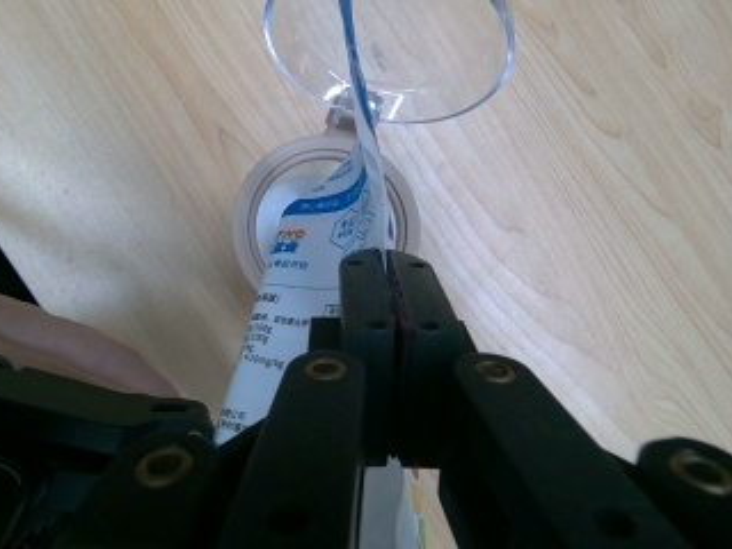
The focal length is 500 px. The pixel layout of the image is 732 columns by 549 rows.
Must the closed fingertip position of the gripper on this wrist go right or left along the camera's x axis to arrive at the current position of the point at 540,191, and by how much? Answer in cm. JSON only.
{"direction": "right", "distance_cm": 11.0}

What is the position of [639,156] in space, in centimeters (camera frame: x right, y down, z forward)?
(18.3, -7.9, 34.2)

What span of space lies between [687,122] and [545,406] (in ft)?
1.20

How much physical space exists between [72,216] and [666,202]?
0.38m

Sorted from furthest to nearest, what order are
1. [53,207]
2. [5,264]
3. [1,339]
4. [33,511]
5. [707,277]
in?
[707,277]
[5,264]
[53,207]
[1,339]
[33,511]

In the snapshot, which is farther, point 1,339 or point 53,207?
point 53,207

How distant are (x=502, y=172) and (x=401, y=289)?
0.813ft

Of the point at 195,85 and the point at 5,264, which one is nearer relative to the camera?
the point at 195,85

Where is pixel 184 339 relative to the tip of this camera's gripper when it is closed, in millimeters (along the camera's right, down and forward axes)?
(-108, 31, 168)

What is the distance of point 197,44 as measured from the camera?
0.29 metres

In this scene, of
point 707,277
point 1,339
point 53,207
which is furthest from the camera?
point 707,277

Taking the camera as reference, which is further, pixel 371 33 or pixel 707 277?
pixel 707 277

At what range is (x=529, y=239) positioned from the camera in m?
0.32

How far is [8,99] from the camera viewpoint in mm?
267

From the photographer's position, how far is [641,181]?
0.34 m

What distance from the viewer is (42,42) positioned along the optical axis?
0.891ft

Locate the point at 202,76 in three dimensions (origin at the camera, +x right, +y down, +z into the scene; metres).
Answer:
(-0.097, -0.117, 0.288)

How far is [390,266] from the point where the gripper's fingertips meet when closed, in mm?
11

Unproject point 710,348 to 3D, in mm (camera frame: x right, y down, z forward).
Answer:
(233, 50, 347)

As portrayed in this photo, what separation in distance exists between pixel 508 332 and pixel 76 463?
0.847 ft

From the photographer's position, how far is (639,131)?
13.50 inches

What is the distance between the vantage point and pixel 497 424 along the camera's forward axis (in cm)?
6.4

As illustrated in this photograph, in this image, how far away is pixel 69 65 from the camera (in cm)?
27.4

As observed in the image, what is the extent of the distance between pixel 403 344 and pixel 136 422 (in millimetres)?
75

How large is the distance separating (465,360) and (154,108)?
0.885ft

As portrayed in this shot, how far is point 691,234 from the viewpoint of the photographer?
0.35 meters

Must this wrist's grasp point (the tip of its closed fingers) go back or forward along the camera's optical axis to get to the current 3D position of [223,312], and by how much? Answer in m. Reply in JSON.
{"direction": "forward", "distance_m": 0.173}
